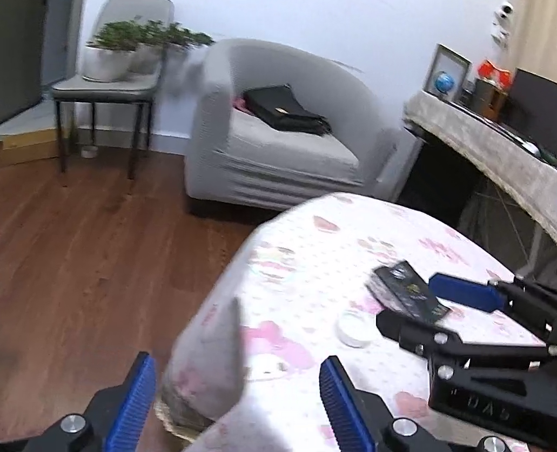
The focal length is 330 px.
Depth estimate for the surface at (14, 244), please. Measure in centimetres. The camera is 84.2 centimetres from the surface at (14, 244).
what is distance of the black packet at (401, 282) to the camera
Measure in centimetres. 28.6 centimetres, roughly.
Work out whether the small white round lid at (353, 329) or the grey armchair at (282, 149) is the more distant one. The grey armchair lies farther out.
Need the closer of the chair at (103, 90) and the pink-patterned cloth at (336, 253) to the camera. The pink-patterned cloth, by the look of it.
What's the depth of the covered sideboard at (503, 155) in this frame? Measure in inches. Somewhere near 40.2 inches.
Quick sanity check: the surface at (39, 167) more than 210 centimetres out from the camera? No
